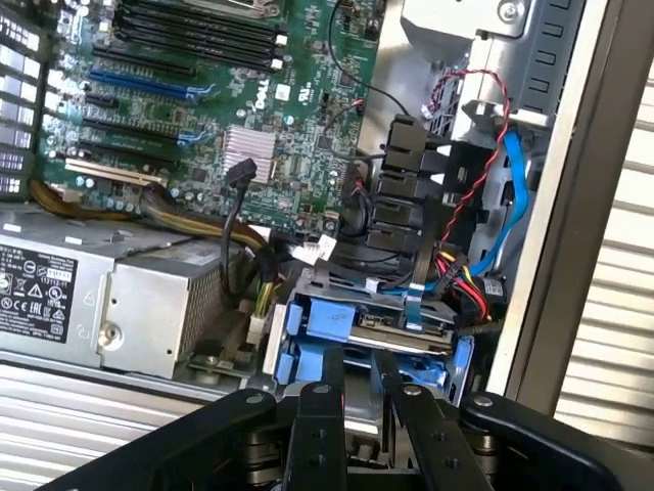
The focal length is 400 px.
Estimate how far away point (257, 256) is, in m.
0.310
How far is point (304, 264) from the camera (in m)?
0.326
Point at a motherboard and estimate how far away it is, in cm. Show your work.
Location: (169, 91)
Edge pixels: (47, 89), (360, 122)
Size in pixels = sqrt((360 - 47)**2 + (122 - 89)**2) = 315 px
Physical size ~ 28.7 cm
Depth = focal length * physical size / size in pixels = 400 * 28.7 / 315 = 36.4 cm
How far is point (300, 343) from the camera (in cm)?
25.8
